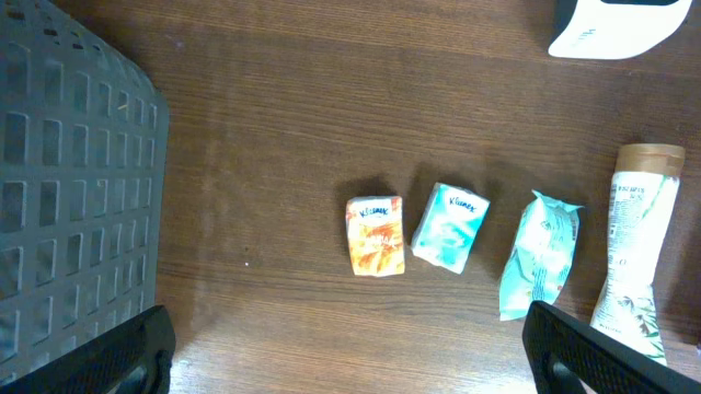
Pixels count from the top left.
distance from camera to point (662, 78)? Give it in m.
0.352 metres
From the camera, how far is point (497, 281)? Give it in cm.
37.0 centimetres
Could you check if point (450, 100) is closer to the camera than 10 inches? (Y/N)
N
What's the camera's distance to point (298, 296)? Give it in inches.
14.9 inches
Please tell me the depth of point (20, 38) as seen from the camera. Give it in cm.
18.7 centimetres
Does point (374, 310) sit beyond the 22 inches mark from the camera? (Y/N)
N
